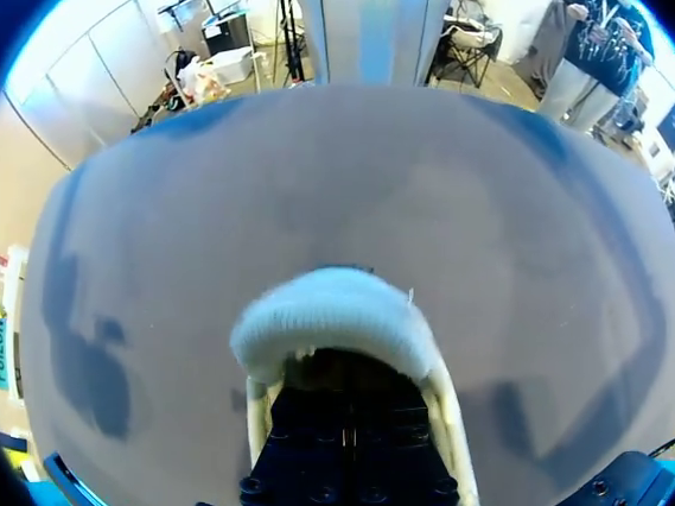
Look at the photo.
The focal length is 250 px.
| distant one of pixel (191,399), pixel (363,170) | pixel (363,170) |
| pixel (519,234) vs pixel (158,169) closest | pixel (519,234) |
| additional distance pixel (261,156) beyond pixel (169,435) (mm) | 91 |
| estimated 3D distance, pixel (158,169) to pixel (476,68) (mm) | 2364 |
| estimated depth of pixel (476,68) (mm) | 1456 |
